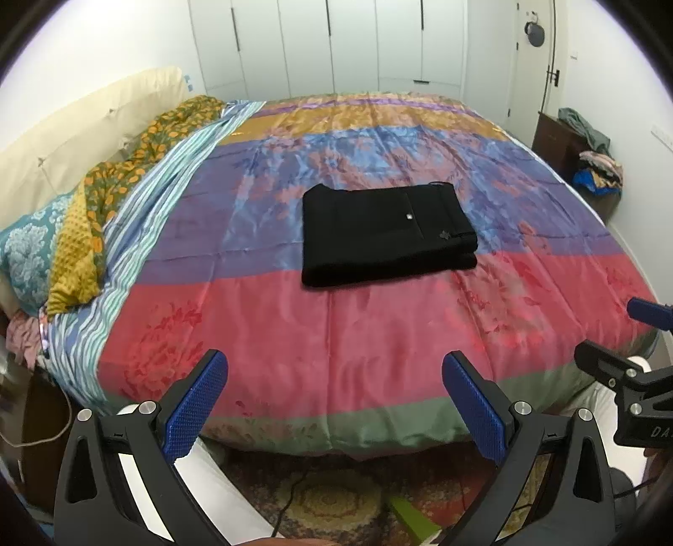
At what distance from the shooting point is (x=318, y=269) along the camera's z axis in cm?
38.8

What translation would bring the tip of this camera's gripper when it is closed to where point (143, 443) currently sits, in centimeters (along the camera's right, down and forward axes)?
(-5.6, 1.4, -8.2)

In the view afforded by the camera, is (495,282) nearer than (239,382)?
No

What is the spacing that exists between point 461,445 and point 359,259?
0.60 m

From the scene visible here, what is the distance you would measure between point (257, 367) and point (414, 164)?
606 millimetres

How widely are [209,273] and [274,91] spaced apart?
210.4 cm

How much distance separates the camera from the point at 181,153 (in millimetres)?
727

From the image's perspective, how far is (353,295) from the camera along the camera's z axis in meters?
0.39

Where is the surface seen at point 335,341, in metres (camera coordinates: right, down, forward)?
(0.003, 0.085, 0.338)

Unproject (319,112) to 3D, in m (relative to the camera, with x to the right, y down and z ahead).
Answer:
(-0.061, -0.757, 1.007)

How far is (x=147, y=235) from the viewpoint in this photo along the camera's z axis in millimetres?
525

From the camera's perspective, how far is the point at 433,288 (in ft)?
1.24

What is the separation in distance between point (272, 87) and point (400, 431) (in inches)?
95.42

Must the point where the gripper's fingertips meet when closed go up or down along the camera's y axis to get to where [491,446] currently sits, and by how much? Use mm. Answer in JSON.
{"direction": "down", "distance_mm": 21}

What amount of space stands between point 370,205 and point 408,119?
2.203 ft

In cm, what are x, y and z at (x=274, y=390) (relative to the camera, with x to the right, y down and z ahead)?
(-7.4, 14.1, 29.6)

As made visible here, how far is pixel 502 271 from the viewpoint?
386 millimetres

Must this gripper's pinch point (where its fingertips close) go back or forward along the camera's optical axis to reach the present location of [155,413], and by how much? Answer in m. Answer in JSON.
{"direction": "back", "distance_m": 0.067}

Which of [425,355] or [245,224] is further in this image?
[245,224]

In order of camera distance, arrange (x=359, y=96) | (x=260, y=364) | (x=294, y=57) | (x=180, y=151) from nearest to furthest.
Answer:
(x=260, y=364)
(x=180, y=151)
(x=359, y=96)
(x=294, y=57)

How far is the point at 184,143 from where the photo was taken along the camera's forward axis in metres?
0.77

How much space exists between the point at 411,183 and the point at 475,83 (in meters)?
2.43

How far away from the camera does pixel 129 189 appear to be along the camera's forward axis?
56.6cm

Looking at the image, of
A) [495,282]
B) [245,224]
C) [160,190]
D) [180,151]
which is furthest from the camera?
[180,151]

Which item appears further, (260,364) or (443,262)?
(443,262)

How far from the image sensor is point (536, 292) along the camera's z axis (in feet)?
1.14

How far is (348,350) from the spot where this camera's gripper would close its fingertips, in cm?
20.7
